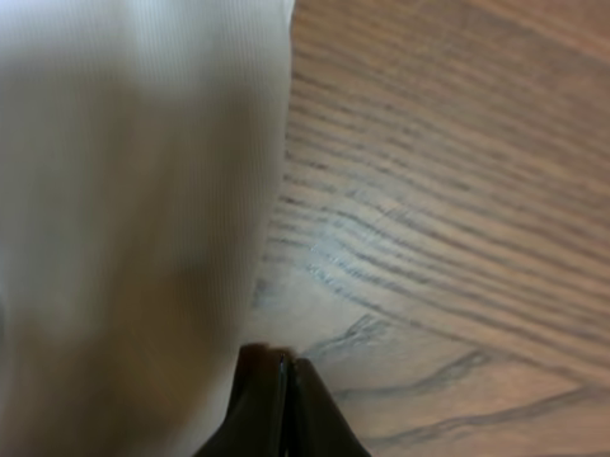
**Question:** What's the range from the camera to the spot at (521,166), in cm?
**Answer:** The depth is 11.8 centimetres.

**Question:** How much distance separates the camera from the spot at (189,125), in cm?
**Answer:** It's 10.1 centimetres away.

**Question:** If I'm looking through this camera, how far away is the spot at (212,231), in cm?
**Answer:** Roughly 10.0 centimetres from the viewpoint.

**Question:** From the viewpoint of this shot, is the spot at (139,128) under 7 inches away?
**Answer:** yep

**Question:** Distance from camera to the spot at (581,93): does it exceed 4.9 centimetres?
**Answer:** yep

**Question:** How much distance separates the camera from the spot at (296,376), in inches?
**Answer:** The depth is 3.2 inches.

